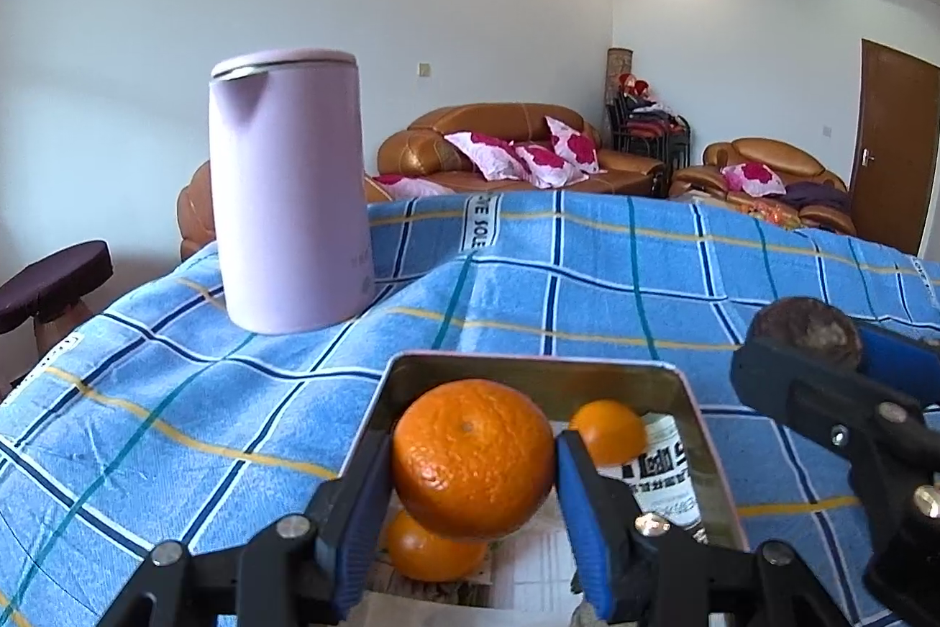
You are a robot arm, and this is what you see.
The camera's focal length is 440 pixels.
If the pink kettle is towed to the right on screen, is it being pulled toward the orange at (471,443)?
yes

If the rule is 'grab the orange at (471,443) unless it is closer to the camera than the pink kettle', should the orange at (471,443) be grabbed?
no

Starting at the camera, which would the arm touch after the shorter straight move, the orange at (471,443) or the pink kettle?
the orange

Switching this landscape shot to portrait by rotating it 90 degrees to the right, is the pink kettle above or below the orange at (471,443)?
above

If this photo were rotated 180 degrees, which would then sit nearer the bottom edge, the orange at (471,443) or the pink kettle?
the pink kettle

